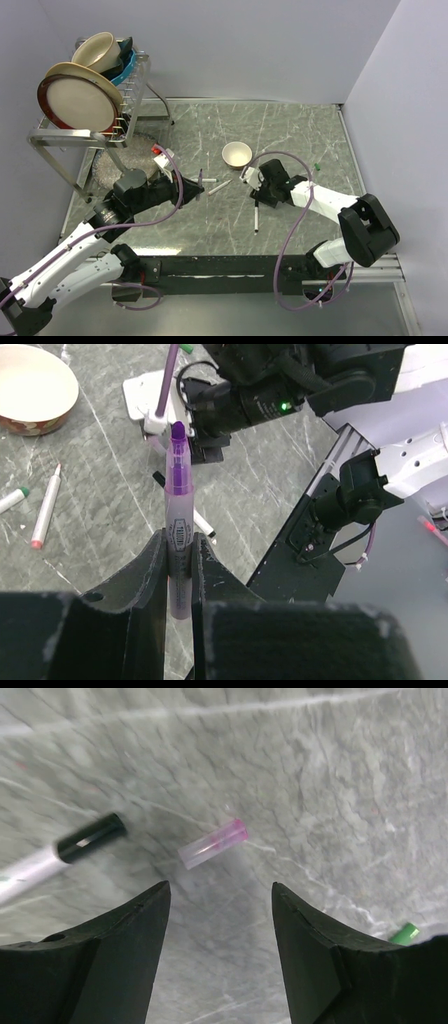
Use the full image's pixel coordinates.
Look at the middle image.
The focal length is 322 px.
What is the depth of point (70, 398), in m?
0.397
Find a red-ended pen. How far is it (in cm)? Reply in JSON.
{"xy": [46, 517], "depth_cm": 37.1}
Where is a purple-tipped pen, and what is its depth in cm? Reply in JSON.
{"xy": [179, 491], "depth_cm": 11.4}
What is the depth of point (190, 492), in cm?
11.7
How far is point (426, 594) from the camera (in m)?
0.594
